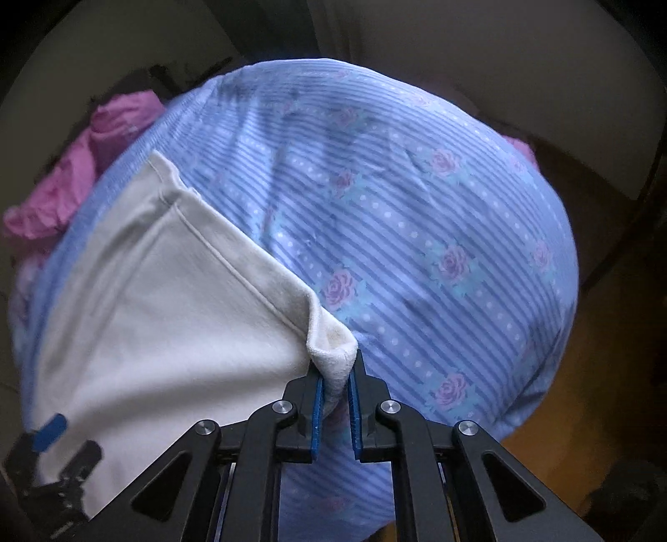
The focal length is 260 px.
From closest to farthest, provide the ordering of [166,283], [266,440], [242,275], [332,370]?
[266,440], [332,370], [242,275], [166,283]

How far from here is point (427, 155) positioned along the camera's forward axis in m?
0.131

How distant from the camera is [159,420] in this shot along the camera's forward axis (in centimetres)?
13.4

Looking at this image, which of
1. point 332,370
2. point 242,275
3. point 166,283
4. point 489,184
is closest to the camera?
point 332,370

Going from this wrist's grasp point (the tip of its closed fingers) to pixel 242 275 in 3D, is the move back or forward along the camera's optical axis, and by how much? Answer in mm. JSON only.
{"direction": "forward", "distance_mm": 21}

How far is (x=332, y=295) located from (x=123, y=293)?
0.702 feet

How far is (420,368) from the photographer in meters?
0.112

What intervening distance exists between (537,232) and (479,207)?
0.138ft

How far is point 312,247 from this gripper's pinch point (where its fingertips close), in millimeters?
62

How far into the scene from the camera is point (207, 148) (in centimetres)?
23.4

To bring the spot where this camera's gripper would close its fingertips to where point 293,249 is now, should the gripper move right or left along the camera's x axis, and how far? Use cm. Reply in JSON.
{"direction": "left", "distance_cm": 2.8}

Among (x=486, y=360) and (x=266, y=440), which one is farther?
(x=486, y=360)

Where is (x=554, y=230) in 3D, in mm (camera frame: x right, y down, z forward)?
(135, -35, 116)

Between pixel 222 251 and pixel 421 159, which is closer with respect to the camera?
pixel 421 159

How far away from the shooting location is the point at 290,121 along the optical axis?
18.6cm

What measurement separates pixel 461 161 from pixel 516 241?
5.6cm

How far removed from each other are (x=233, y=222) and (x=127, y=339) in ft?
0.456

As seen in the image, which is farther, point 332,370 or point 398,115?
point 398,115

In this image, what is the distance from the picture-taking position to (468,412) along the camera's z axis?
0.352 feet

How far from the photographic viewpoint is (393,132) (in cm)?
13.9

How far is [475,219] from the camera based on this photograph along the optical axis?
11.9 cm

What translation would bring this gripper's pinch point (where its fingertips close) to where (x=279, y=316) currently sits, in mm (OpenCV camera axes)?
(-33, -20, 6)

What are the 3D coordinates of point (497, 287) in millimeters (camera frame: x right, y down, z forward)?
(81, 1, 112)

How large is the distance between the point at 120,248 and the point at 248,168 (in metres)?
0.189

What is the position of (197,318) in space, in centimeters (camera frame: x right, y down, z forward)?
(-9.4, 2.2, 15.1)

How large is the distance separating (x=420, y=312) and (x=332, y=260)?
0.171 feet

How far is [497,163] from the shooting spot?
0.412 feet
